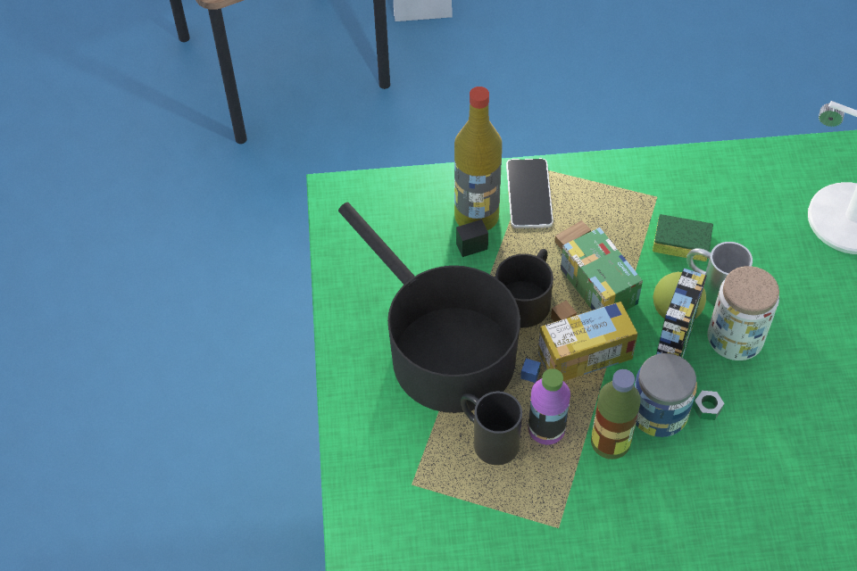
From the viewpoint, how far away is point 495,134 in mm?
2064

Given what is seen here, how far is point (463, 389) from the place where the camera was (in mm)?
1966

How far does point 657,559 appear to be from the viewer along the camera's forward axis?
74.26 inches

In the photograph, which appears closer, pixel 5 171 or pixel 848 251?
pixel 848 251

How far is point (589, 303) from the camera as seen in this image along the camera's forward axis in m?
2.125

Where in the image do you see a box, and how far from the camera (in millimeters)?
(681, 313), 1905 millimeters

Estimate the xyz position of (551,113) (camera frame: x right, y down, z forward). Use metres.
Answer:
(0.295, -0.414, 3.172)

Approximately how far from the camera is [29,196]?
10.020 ft

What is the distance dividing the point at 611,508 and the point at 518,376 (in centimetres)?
25.9

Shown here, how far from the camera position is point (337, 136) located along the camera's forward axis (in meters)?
3.143

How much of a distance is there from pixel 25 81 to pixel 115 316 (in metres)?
0.766

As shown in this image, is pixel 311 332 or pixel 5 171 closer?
pixel 311 332

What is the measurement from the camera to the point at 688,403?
1929 mm

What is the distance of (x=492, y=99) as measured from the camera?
3201 millimetres

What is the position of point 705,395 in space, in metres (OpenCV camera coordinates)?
(0.424, 0.168, 2.014)

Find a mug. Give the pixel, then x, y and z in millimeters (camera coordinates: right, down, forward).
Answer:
(719, 265), at (473, -33, 2140)

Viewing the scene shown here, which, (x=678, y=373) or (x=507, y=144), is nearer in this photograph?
(x=678, y=373)

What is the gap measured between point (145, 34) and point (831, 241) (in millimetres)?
1895

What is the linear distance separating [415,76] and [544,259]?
1.224 metres
